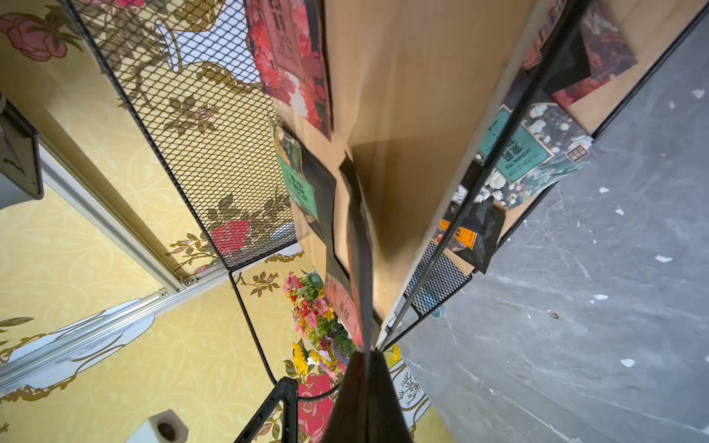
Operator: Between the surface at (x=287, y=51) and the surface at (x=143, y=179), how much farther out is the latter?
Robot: 33.2 cm
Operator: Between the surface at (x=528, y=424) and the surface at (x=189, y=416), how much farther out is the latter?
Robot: 22.7 cm
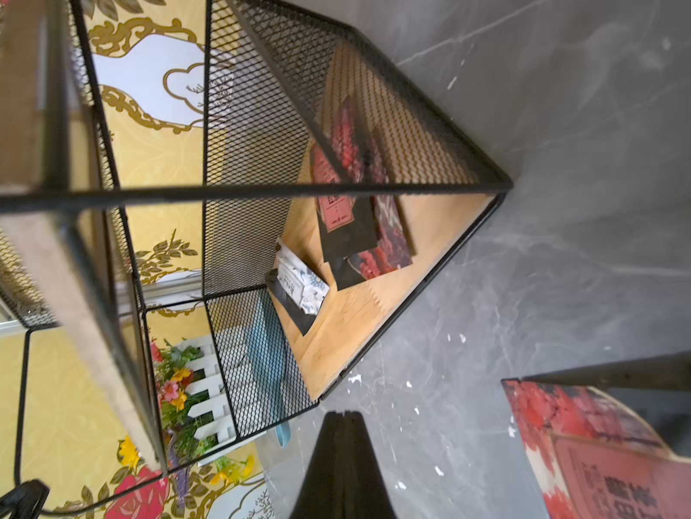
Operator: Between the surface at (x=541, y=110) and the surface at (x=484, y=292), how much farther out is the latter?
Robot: 3.1 cm
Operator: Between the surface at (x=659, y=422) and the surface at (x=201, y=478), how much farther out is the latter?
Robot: 50.0 cm
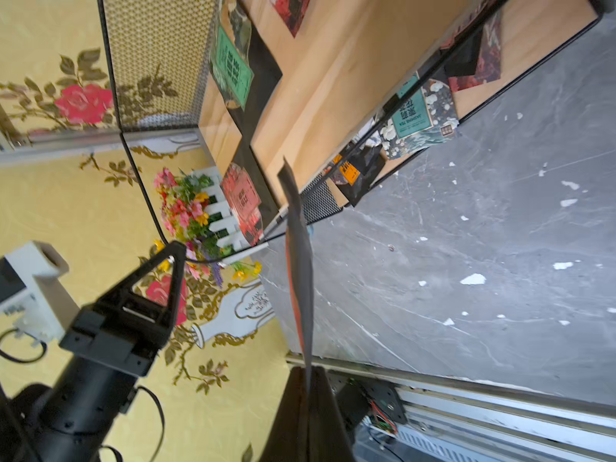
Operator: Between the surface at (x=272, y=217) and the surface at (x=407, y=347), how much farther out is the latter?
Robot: 15.7 cm
